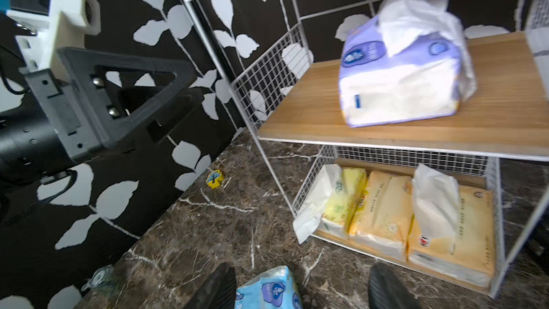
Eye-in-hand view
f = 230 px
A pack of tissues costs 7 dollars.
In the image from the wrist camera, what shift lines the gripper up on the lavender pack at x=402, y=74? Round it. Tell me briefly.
8 centimeters to the right and 5 centimeters up.
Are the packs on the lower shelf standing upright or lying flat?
Leaning upright
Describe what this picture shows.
A robot gripper is near a white wire rack holding soft tissue packs on two wooden shelves, with a dark leaf-patterned wall behind and a brown marbled surface below.
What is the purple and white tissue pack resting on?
The wooden upper shelf
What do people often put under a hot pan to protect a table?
A trivet
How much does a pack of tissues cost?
A pack of tissues costs 7 dollars.
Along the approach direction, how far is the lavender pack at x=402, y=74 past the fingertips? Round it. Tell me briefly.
13 centimeters more.
